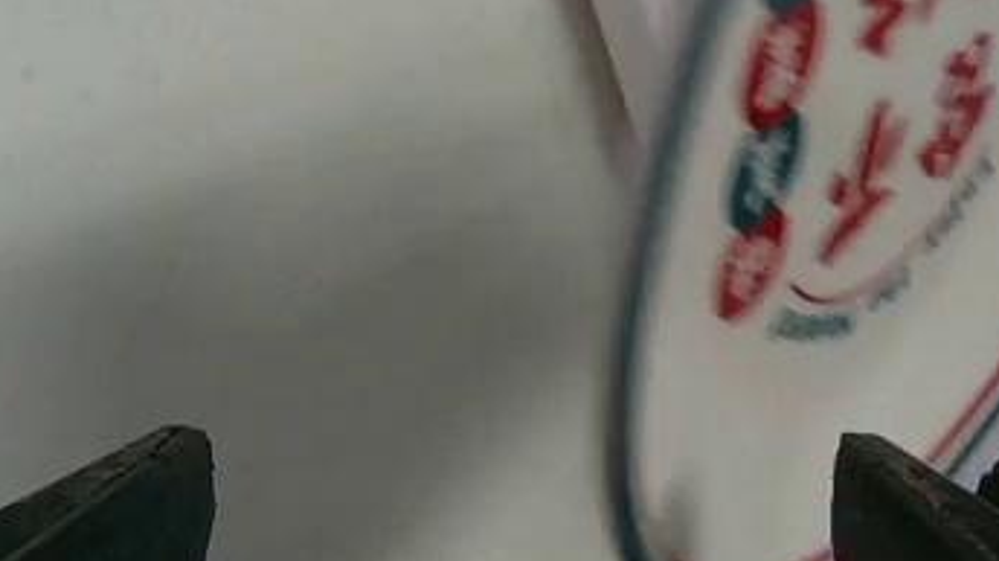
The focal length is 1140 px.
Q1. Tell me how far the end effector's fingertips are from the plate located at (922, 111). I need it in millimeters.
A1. Approximately 96 mm.

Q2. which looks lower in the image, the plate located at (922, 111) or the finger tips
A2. The finger tips.

